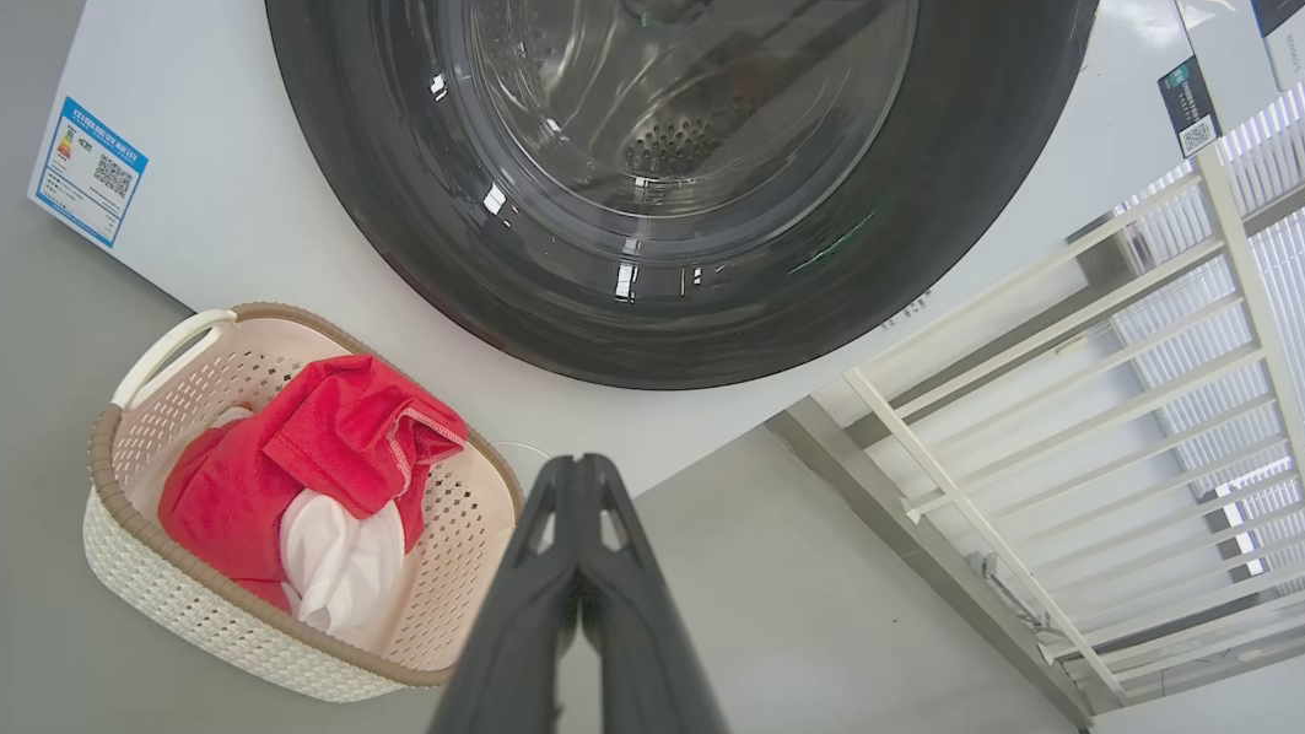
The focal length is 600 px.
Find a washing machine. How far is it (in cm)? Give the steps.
Location: (631, 168)
Opposite edges: (55, 216), (1096, 216)
Size in the image = 1096 - 55 = 1041 px
True size ≈ 81.4 cm
Depth = focal length × true size / size in the image = 600 × 81.4 / 1041 = 46.9 cm
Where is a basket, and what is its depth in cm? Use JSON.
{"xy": [267, 340], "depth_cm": 45.7}
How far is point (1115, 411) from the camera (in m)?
1.554
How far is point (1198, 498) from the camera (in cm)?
167.5
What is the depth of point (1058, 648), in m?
2.152
